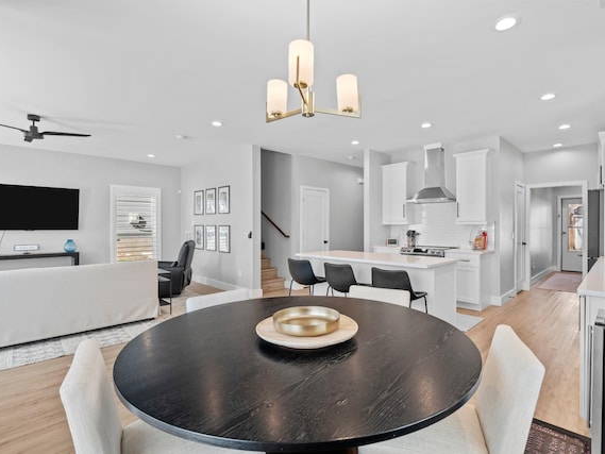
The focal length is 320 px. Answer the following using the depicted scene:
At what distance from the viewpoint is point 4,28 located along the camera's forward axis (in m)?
2.35

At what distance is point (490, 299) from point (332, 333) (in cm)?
469

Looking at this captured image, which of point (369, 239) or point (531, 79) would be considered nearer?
point (531, 79)

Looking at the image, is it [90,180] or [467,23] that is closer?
[467,23]

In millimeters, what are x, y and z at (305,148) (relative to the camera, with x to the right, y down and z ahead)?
(69, -1421, 5870)

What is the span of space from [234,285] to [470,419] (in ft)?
17.1

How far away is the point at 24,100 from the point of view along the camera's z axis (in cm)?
372

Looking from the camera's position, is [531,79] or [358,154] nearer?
[531,79]

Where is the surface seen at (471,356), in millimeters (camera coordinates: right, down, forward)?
(603, 461, 1129)

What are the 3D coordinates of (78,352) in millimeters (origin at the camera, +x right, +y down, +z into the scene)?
(-780, 438, 1171)

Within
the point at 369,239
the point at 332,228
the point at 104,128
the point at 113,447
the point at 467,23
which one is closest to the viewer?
the point at 113,447

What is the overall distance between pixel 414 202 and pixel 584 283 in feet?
11.1

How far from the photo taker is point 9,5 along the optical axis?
2.11 meters

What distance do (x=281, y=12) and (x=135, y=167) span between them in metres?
6.22

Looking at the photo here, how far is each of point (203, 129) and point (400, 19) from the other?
3341 mm

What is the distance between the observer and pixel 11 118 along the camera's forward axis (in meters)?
4.36

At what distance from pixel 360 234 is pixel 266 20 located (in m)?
6.03

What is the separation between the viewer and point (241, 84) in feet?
10.4

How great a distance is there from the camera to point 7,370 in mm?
2941

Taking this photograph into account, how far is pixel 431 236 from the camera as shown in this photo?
574 centimetres

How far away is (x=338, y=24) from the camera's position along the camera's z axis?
2200 millimetres

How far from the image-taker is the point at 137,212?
23.7ft

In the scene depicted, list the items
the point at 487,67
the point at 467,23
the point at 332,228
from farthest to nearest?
the point at 332,228, the point at 487,67, the point at 467,23
